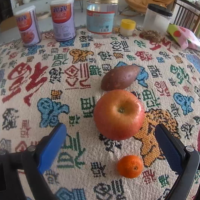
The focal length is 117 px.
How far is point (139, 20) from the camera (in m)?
1.564
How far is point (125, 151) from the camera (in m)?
0.150
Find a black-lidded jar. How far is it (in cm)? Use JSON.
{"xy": [157, 19], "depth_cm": 28.0}
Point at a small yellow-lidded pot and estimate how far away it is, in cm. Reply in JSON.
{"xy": [128, 27], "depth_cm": 30.6}
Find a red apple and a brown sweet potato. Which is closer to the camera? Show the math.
Red apple: pixel (119, 114), depth ~ 12.6 cm
Brown sweet potato: pixel (120, 79), depth ~ 18.6 cm
Depths: 12.6 < 18.6
Answer: red apple
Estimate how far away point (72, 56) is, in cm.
25.4
